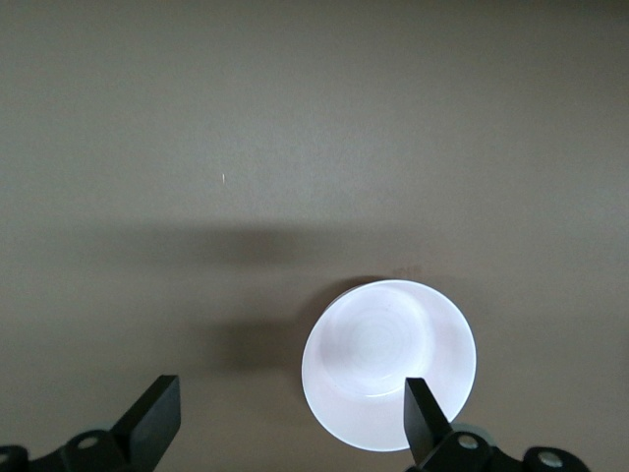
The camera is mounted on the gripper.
[request] In three-dimensional space, how far apart are the pink bowl at x=388, y=365 and point x=48, y=171 in mm? Digits only.
[reply] 283
[request] i need the depth for the pink bowl at x=388, y=365
I need it in mm. Digits only.
[reply] 299
[request] I want to know how far point x=407, y=261 is from the camera. I need it in mm. Digits only.
[reply] 293
[request] From the camera's viewpoint, is point x=424, y=346 closer in than point x=48, y=171?
[reply] No.
[request] Between point x=427, y=301 and point x=431, y=357, what's the distance in mm? Digits only.
[reply] 50
[request] Less than 200 mm from the camera: is that where point x=45, y=405 is?
[reply] No.
[request] From point x=45, y=405, how far is point x=407, y=261 in mm? Digits only.
[reply] 285
[request] distance camera point x=427, y=301
I need it in mm. Digits only.
[reply] 279
